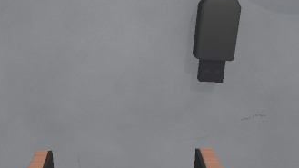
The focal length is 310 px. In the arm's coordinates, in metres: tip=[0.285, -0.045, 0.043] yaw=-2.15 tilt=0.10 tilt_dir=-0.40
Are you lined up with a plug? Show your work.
Plug: at (215, 35)
Where the gripper would land: (124, 123)
Offset right in the picture ≈ 0.042 m
Offset up in the picture ≈ 0.050 m
Picture right, in the arm's axes = (cos(yaw), sin(yaw)) = (cos(-2.15), sin(-2.15)) = (-0.547, -0.837)
Picture up, in the arm's axes = (-sin(yaw), cos(yaw)) = (0.837, -0.547)
Move = offset right · picture right + offset up · picture up = 0.042 · (-0.547, -0.837) + 0.050 · (0.837, -0.547) = (0.019, -0.063) m
Goal = tip + move = (0.285, -0.045) + (0.019, -0.063) = (0.304, -0.108) m
Distance to move = √(0.019² + (-0.063)²) = 0.066 m
Lined up (within 0.02 m)? 0.066 ≥ 0.02, so no
